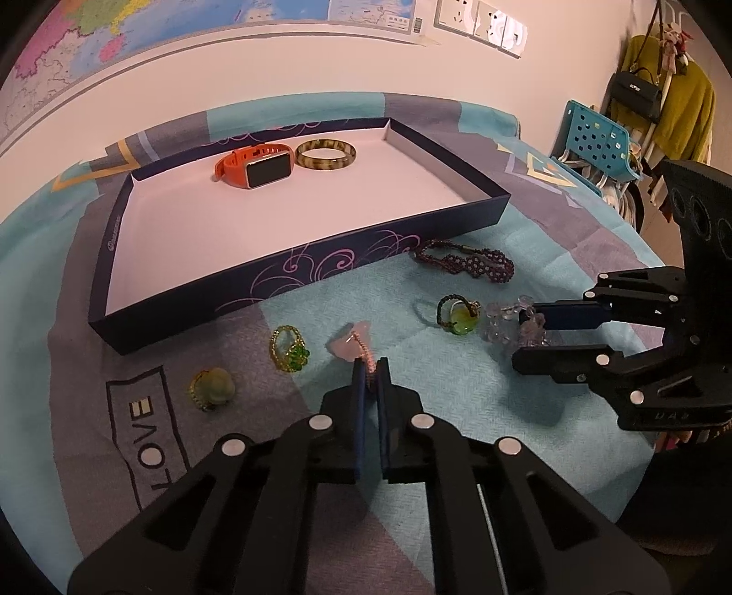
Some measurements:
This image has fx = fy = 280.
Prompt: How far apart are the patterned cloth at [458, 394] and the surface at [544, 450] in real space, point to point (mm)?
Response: The straight-line distance between the patterned cloth at [458, 394] and the surface at [544, 450] is 60 mm.

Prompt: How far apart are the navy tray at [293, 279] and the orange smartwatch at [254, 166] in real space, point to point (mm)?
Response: The straight-line distance between the navy tray at [293, 279] and the orange smartwatch at [254, 166] is 121 mm.

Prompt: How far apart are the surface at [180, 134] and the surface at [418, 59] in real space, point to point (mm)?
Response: The straight-line distance between the surface at [180, 134] and the surface at [418, 59] is 369 mm.

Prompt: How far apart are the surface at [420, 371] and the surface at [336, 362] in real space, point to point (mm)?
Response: The straight-line distance between the surface at [420, 371] and the surface at [336, 362] is 41 mm.

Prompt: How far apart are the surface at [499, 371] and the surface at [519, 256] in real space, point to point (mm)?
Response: The straight-line distance between the surface at [499, 371] and the surface at [519, 256] is 108 mm.

